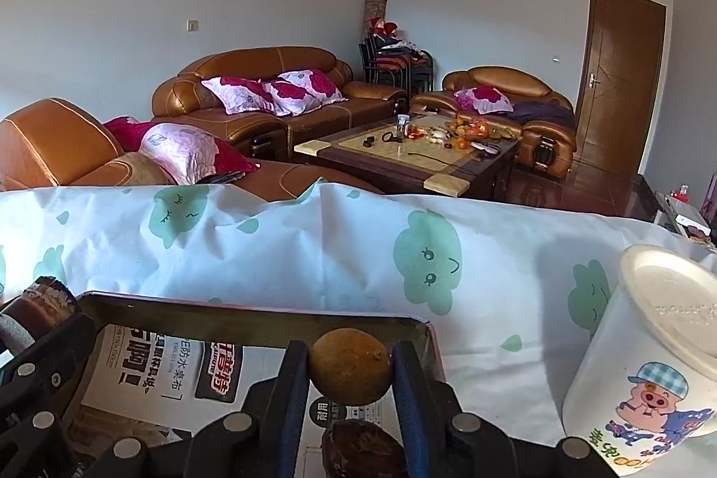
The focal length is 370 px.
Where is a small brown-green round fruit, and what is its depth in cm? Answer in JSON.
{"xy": [350, 369], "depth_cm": 10.8}
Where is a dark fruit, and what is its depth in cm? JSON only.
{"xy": [364, 462], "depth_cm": 12.7}
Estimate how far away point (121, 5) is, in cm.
166.7
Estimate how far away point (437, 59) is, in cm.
375.0
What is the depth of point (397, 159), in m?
1.507
